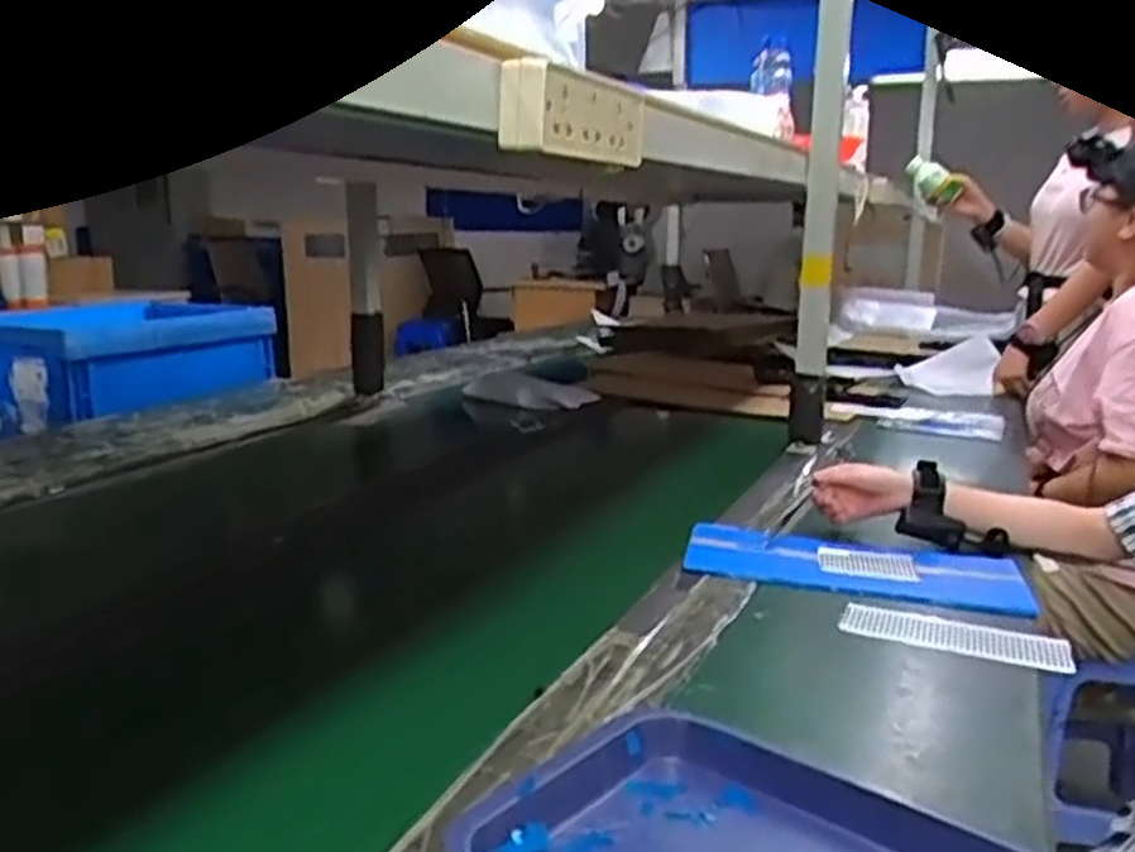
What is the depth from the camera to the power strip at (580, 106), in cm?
62.3
